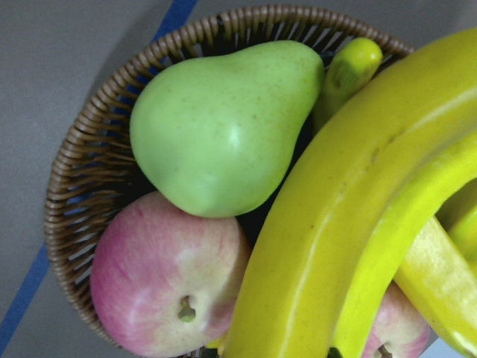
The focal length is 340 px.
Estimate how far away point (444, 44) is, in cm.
11.7
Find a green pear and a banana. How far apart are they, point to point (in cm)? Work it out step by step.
Green pear: pixel (218, 121), depth ≈ 12.5 cm
Banana: pixel (396, 151), depth ≈ 11.2 cm
Difference across the image ≈ 6.0 cm
Depth difference = 12.5 - 11.2 = 1.3 cm
Total distance = √(difference across the image² + depth difference²) = √(6.0² + 1.3²) = 6.1 cm
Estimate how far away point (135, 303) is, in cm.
14.9
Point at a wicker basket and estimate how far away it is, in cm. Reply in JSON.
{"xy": [97, 178], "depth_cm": 17.4}
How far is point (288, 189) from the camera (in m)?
0.124
